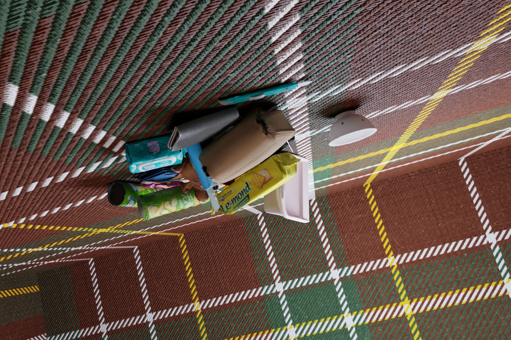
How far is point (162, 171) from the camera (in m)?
1.163
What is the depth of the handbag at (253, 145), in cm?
91.7
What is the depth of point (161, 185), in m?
1.169
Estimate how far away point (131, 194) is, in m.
1.232
